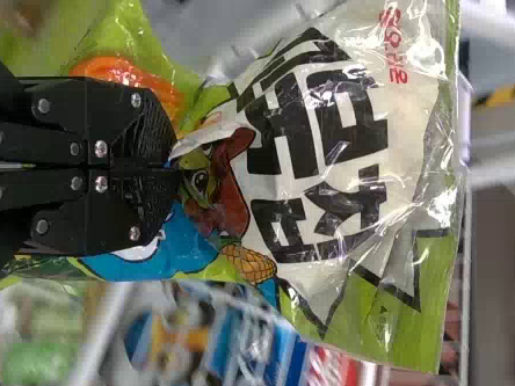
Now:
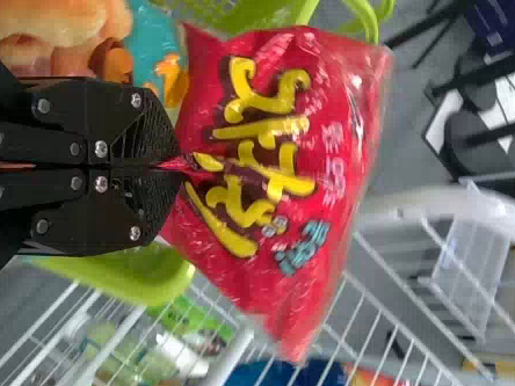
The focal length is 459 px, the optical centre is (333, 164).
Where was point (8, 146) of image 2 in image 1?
on the gripper
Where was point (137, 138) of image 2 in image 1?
on the gripper
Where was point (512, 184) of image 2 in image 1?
hidden
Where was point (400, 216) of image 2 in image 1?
[300, 14]
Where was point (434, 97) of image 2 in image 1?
out of view
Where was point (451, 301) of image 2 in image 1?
hidden
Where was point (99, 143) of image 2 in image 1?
on the gripper
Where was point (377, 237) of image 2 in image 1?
hidden
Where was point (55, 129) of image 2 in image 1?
on the gripper
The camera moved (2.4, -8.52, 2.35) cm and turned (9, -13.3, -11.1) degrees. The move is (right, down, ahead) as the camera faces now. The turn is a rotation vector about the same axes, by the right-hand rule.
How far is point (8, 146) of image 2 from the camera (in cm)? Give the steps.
In image 1: it moves with the camera, so can't triangulate
Depth by eye ≈ 10.0 cm
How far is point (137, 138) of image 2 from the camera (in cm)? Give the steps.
In image 1: it moves with the camera, so can't triangulate
Depth by eye ≈ 14.9 cm
